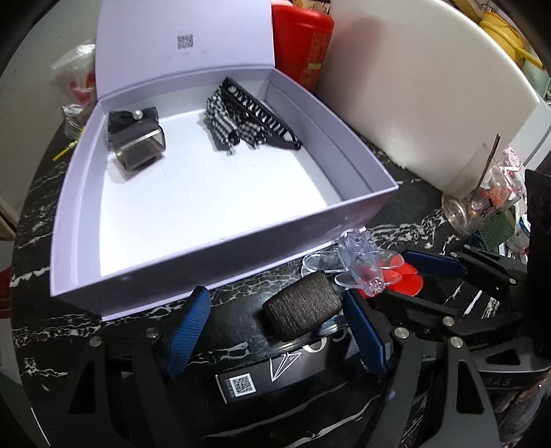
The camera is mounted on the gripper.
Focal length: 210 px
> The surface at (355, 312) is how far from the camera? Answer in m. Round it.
~0.09 m.
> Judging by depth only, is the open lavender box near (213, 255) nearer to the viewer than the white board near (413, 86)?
Yes.
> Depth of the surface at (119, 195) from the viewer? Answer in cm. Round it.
~15 cm.
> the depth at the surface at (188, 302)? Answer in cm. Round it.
~9 cm.
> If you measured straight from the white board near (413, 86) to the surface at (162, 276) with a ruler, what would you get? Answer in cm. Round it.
~30 cm.
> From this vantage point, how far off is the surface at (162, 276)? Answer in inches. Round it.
~4 in.
